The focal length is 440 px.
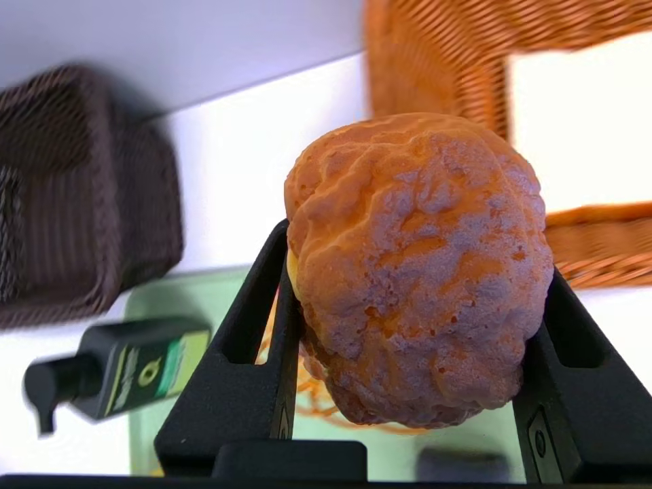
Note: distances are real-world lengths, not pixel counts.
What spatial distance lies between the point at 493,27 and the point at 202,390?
29.1cm

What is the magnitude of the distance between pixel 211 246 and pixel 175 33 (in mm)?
178

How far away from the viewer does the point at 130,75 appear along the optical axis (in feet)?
1.24

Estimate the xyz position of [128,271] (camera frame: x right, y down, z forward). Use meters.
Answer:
(-0.151, 0.021, 0.347)

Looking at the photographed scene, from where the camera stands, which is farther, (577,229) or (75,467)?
(75,467)

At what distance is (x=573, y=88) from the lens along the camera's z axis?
243mm

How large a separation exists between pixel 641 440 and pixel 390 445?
0.28 m

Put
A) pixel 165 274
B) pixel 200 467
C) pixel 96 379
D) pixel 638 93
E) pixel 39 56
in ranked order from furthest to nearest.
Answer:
pixel 165 274
pixel 39 56
pixel 96 379
pixel 638 93
pixel 200 467

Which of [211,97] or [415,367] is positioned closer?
[415,367]

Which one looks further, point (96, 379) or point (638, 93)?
point (96, 379)

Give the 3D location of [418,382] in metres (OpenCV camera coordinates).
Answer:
(0.018, 0.027, 0.086)

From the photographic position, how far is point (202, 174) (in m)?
0.43

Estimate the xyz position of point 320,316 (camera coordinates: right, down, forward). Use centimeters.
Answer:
(-0.1, 1.5, 8.9)

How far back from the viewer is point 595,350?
0.277 feet

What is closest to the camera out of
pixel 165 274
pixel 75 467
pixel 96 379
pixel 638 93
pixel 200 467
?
pixel 200 467

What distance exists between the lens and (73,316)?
13.45 inches

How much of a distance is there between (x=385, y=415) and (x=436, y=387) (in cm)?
1.4

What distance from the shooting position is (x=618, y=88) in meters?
0.23

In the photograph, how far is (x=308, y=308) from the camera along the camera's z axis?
0.304ft

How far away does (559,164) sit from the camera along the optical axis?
24.2 centimetres

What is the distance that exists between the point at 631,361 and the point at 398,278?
0.839 feet

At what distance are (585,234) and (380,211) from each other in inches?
7.41

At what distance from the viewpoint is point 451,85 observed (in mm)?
300
